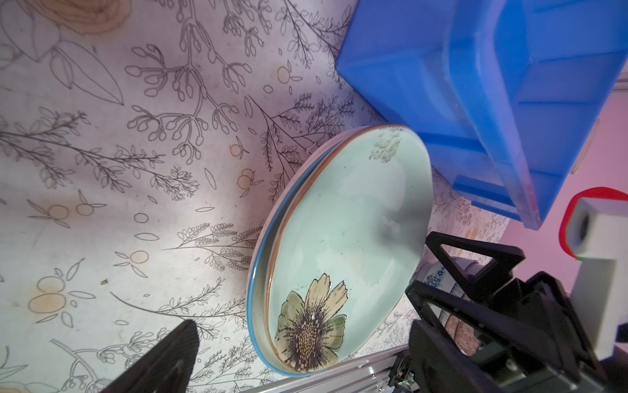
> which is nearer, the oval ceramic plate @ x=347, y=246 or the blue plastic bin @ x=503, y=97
blue plastic bin
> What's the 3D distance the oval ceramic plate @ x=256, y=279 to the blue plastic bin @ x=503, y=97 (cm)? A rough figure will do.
15
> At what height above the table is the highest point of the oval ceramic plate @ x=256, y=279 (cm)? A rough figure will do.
5
